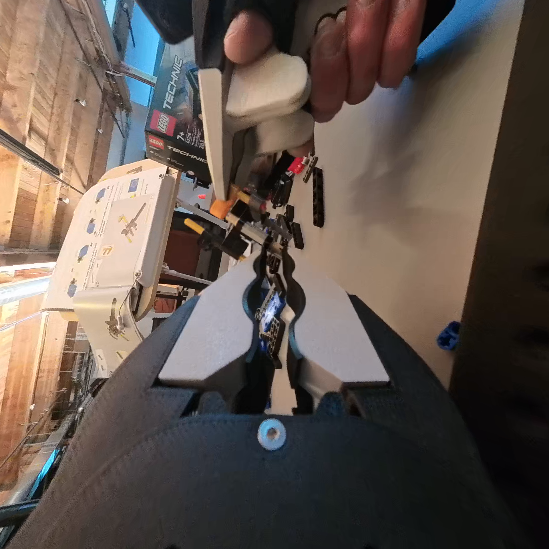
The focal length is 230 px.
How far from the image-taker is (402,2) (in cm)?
11.2

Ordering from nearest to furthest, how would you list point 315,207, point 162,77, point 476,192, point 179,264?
point 476,192
point 315,207
point 162,77
point 179,264

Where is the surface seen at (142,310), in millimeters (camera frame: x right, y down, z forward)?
(-215, 59, 376)

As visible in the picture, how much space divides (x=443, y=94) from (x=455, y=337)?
0.141m

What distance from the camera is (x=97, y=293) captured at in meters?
0.387

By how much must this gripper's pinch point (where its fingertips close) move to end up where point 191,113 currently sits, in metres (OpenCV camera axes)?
(-0.123, -0.223, 0.188)

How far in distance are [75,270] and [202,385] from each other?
54.5cm

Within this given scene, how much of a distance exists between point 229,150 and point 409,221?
118mm

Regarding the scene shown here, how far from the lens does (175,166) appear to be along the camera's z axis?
0.379 meters

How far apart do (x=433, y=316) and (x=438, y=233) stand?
45 mm

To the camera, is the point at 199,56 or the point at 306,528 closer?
the point at 306,528

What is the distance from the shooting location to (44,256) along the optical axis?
4155 mm

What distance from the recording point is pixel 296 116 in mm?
147

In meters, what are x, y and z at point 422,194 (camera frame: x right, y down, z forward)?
(0.089, -0.048, 0.139)

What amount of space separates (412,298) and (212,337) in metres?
0.116

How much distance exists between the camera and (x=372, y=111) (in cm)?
19.3

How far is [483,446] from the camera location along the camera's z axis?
0.081m

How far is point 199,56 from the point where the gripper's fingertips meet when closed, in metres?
0.109

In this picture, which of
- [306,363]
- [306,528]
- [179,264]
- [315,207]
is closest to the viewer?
[306,528]

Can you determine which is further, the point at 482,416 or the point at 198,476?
the point at 482,416

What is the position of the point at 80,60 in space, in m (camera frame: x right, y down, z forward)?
(-3.752, -4.151, 4.461)

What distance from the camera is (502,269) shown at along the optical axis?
0.084 metres

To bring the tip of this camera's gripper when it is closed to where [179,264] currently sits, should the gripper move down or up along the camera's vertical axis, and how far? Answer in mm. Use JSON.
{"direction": "up", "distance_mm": 47}

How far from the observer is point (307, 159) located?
27.9 cm

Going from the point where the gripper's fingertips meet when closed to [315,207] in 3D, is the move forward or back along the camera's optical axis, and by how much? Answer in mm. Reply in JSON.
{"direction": "forward", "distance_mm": 84}

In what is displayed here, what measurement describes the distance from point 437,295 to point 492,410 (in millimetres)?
56

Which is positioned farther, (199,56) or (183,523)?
(199,56)
